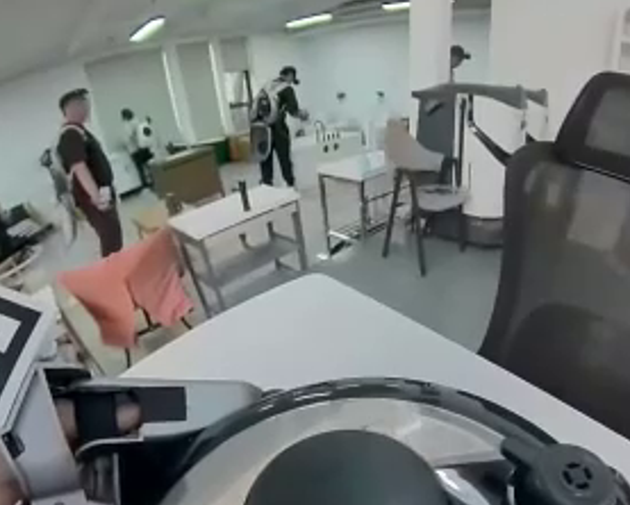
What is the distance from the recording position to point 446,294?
1938mm

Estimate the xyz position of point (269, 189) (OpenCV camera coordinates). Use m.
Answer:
(-0.307, -0.426, 2.408)

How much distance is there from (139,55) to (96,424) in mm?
7172

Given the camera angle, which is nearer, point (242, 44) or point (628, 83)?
point (628, 83)

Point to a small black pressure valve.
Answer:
[569,492]

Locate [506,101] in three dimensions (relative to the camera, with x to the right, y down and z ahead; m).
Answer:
(1.169, -1.026, 2.026)

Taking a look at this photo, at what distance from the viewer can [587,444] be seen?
11.56 inches

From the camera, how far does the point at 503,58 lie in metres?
2.918

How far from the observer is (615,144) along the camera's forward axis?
0.454 metres

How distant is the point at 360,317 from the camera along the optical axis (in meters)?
0.590

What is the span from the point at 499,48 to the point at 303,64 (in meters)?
5.105

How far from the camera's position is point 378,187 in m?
2.659

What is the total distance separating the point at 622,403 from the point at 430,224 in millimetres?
2161

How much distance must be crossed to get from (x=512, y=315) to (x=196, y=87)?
7059 mm

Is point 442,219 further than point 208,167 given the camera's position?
No

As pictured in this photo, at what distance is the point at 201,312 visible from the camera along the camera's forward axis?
2.508m

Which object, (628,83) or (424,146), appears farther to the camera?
(424,146)

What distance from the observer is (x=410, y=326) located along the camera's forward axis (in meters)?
0.543
